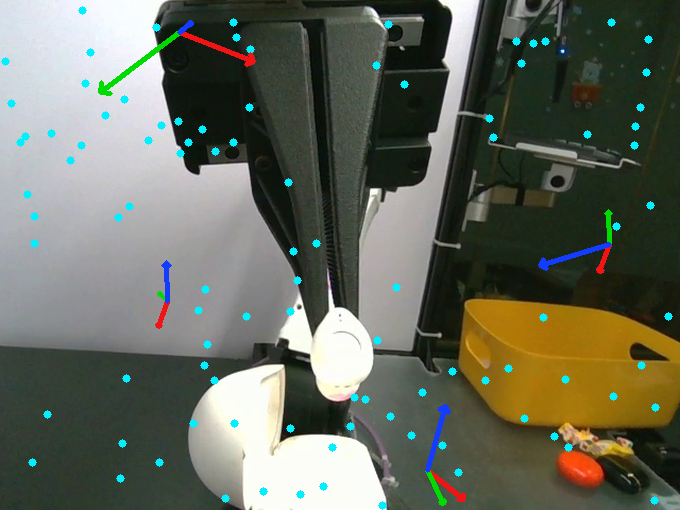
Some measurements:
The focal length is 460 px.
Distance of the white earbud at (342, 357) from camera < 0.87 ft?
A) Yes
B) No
A
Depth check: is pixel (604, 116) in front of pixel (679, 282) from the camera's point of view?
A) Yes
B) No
A
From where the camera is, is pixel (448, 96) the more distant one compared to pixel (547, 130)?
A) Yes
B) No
B
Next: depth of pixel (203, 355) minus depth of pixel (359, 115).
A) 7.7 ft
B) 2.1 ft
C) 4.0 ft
B
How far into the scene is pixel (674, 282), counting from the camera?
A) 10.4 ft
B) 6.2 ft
A
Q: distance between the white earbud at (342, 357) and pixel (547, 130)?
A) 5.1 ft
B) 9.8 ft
B
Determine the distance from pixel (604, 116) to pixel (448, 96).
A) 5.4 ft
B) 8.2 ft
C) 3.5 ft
B
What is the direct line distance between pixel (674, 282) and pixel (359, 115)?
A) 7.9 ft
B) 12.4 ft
B
